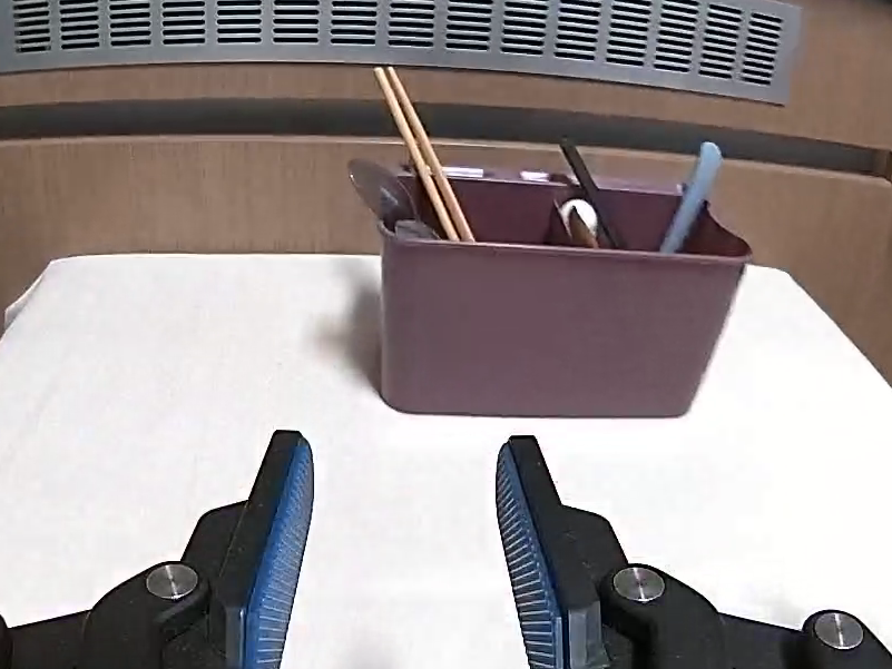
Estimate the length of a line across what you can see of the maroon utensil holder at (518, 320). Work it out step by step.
True size ≈ 13.0 cm
Edge pixels: (562, 416), (567, 180)
Size in the image = √((567 - 562)² + (416 - 180)²) = 236 px
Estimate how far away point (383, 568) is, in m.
0.270
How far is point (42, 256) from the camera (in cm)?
48.6
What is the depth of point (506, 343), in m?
0.333
